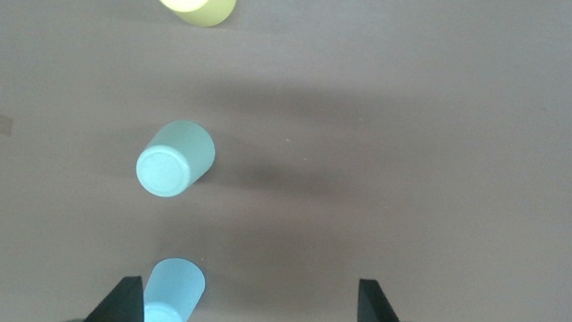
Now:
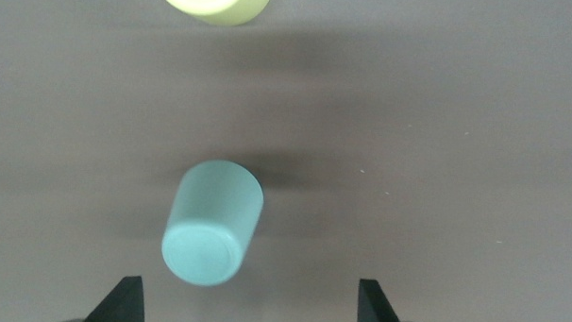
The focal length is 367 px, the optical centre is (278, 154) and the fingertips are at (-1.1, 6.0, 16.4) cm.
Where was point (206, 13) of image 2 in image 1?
[184, 11]
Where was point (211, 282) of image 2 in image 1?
[164, 194]
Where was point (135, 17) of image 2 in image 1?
[140, 13]
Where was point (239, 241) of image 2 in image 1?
[192, 171]
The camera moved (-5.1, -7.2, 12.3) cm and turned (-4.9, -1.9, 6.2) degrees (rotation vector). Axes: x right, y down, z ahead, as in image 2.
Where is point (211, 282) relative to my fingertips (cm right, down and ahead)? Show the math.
Match in image 1: (164, 194)
Lens distortion: small
Corrected for the turn = (164, 194) rotated by (4.9, 1.9, -6.2) degrees = (181, 173)
Disparity in y = 173 - 282 = -109 px
Pixels from centre = 173 - 154 = 19 px
Depth = (focal length * move down - pixels from centre * move ahead) / disparity = (367 * (-7.2) - 19 * 12.3) / (-109) = (-2642.4 - 233.7) / (-109) = -2876.1 / (-109) = 26.4 cm
Right of the camera = (x - centre x) * depth / focal length = (211 - 278) * 26.4 / 367 = -4.8 cm
Down from the camera = (y - centre y) * depth / focal length = (282 - 154) * 26.4 / 367 = 9.2 cm
Offset = (right, down, depth) - fingertips = (-4.8, 9.2, 26.4) - (-1.1, 6.0, 16.4) = (-3.7, 3.2, 10.0) cm
Between the fingers? no
